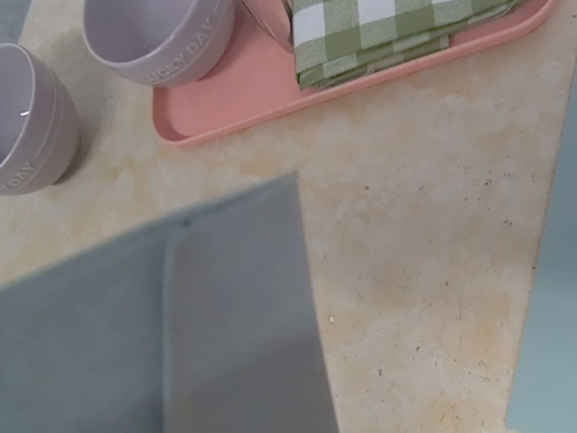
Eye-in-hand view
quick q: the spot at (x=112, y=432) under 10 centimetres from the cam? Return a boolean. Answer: true
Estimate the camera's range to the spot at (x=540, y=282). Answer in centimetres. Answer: 25.4 centimetres
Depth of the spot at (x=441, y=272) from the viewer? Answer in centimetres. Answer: 28.4 centimetres
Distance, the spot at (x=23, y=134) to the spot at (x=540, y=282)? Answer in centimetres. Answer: 37.3 centimetres
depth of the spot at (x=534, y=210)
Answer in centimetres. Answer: 26.8 centimetres
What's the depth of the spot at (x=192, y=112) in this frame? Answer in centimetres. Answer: 41.9 centimetres
